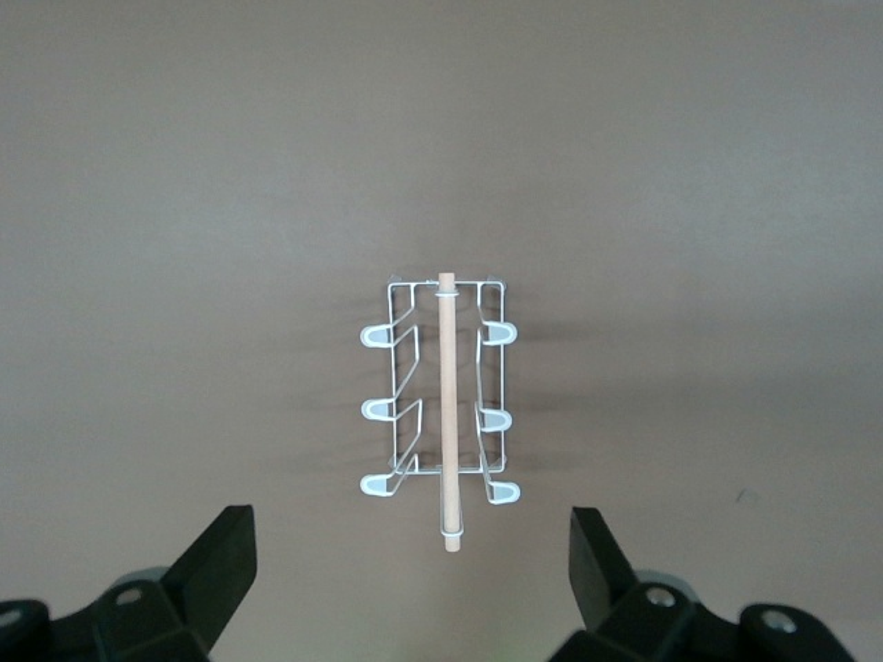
How far away along the pointing direction is the cup holder at (x=443, y=414) from the gripper fingertips? [meters] Return JSON. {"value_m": 0.296}
sideways move needed to align with the cup holder at (x=443, y=414)? [meters] Return JSON. Use signs: + is right. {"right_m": 0.008}
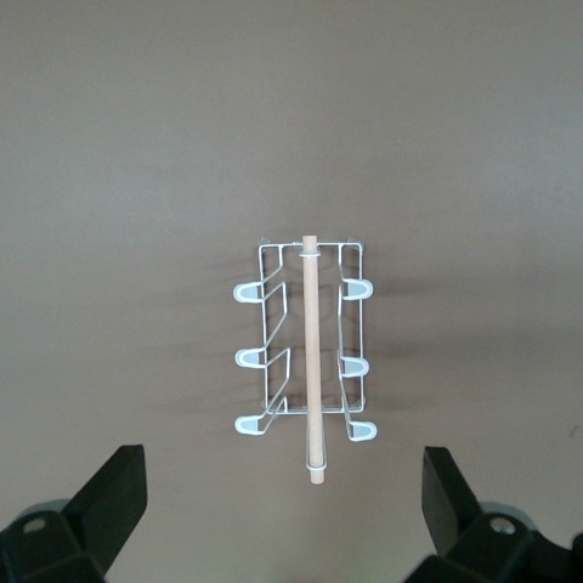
How far away along the pointing direction is the cup holder at (x=307, y=358) from the gripper fingertips? [meters] Return JSON. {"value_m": 0.290}
sideways move needed to align with the cup holder at (x=307, y=358)? [meters] Return JSON. Count right as positive. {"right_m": 0.004}
